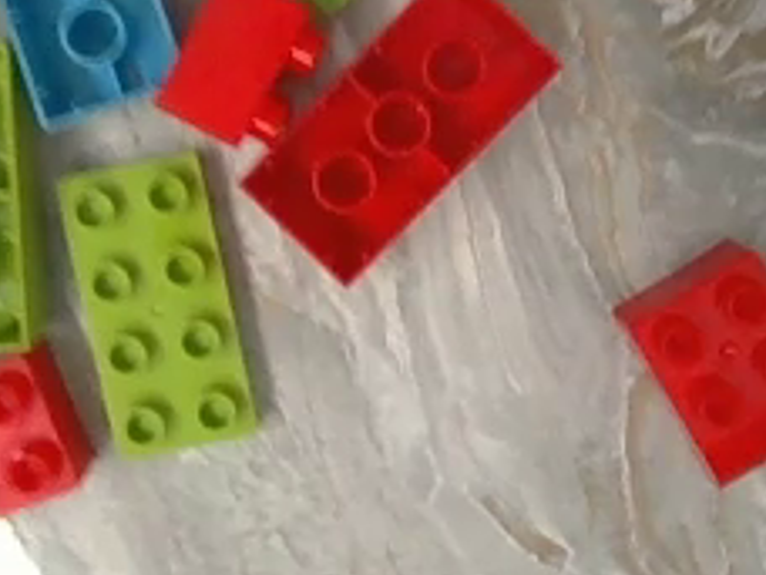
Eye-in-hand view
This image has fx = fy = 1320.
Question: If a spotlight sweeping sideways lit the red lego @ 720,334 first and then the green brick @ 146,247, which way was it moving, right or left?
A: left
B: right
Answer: A

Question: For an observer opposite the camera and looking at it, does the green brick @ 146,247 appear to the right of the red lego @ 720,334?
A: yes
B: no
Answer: A

